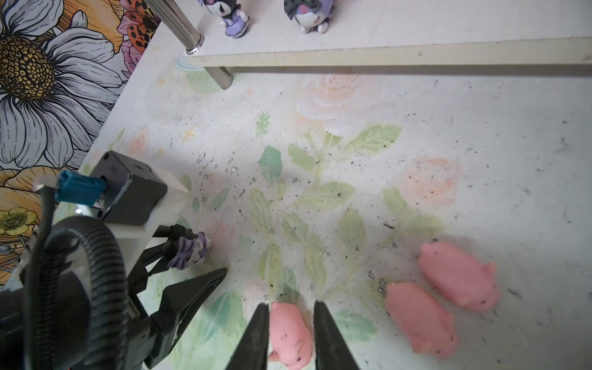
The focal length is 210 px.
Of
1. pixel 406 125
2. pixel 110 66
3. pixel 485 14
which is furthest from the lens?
pixel 110 66

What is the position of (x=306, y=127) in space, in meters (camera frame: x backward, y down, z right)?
(-0.246, -0.076, 0.019)

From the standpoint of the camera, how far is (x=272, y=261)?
8.42 inches

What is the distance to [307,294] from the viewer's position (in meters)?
0.190

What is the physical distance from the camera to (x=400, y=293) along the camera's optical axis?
0.480 feet

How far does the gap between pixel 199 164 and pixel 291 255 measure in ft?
0.636

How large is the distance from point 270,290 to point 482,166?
210 mm

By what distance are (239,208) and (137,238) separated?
12.7 centimetres

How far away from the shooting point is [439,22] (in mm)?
145

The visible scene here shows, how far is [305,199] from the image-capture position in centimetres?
21.9

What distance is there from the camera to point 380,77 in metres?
0.225

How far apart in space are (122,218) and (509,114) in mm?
289

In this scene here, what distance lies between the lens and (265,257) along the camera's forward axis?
219 millimetres

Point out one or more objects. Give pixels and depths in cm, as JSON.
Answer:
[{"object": "pig", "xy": [288, 333], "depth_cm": 16.4}]

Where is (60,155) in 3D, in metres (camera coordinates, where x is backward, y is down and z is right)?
(-0.469, -0.086, -0.520)

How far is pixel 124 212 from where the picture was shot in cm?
11.9

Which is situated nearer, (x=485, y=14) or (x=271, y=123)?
(x=485, y=14)

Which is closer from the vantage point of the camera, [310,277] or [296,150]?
[310,277]
